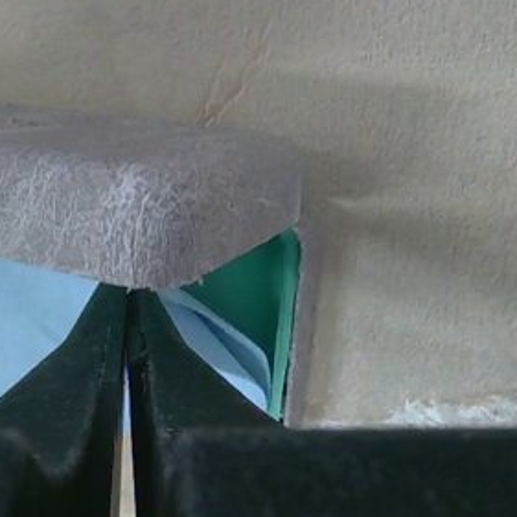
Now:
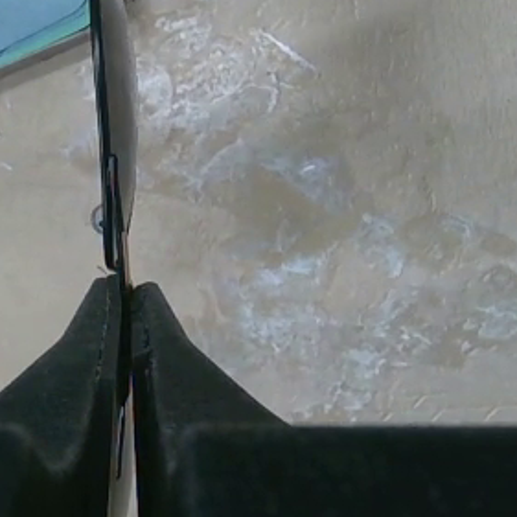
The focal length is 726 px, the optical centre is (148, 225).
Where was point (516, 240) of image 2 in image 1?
out of view
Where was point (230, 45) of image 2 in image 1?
out of view
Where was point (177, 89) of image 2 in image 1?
out of view
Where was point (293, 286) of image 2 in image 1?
out of view
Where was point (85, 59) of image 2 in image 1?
hidden
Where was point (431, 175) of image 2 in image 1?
out of view
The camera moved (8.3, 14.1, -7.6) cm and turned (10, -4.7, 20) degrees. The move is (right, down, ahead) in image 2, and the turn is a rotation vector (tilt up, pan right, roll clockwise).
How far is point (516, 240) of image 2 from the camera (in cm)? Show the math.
In image 1: out of view, so can't triangulate
Depth ≈ 20.9 cm
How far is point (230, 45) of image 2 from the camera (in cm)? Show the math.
In image 1: out of view, so can't triangulate
Depth ≈ 23.4 cm
